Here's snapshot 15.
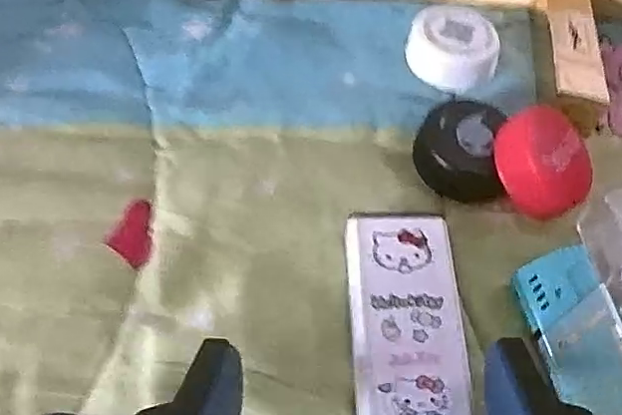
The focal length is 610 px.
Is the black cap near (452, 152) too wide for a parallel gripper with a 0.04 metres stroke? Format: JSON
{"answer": false}

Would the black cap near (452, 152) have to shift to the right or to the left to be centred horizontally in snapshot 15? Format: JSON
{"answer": "left"}

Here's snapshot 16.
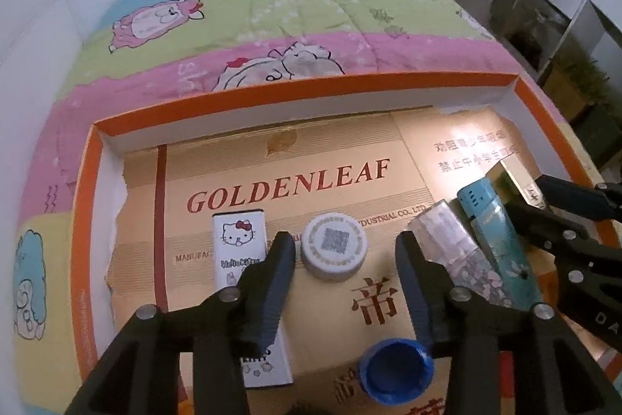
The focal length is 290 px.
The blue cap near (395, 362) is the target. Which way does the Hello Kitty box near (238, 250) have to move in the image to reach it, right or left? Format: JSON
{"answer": "right"}

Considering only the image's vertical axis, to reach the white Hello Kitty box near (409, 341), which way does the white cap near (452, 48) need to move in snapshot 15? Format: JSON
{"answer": "down"}

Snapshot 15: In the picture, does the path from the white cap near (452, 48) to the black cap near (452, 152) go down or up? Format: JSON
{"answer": "down"}

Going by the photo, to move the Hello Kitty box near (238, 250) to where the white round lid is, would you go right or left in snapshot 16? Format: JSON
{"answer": "right"}

